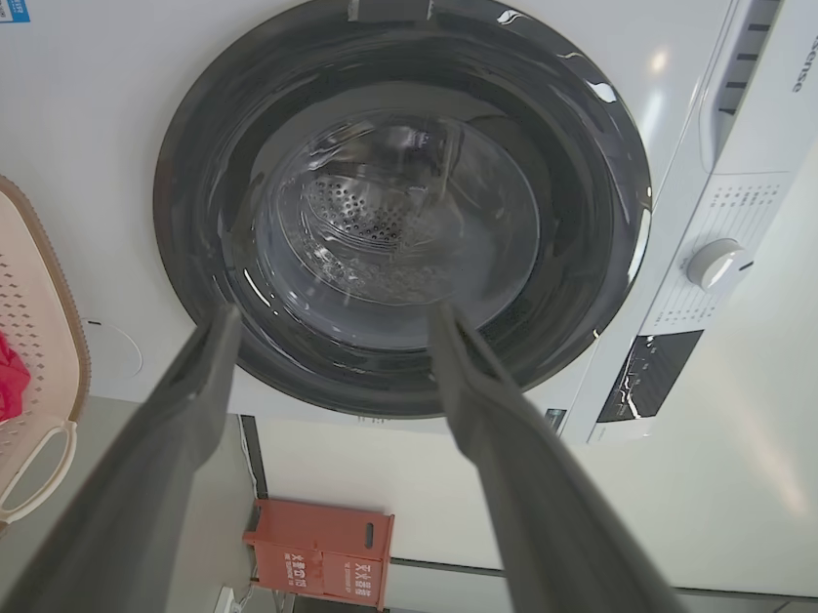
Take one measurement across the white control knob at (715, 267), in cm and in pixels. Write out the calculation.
Actual span ≈ 5.6 cm
Opposite edges: (698, 284), (739, 244)
Apparent span = √((739 - 698)² + (284 - 244)²) = 57 px
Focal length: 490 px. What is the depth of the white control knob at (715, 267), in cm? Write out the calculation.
Distance = focal length × actual span / apparent span = 490 × 5.6 / 57 = 48.1 cm
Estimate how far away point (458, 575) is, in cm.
213.4
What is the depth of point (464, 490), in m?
1.815
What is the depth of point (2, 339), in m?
0.538
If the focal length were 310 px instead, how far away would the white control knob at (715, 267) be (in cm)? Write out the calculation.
Distance = focal length × actual span / apparent span = 310 × 5.6 / 57 = 30.5 cm
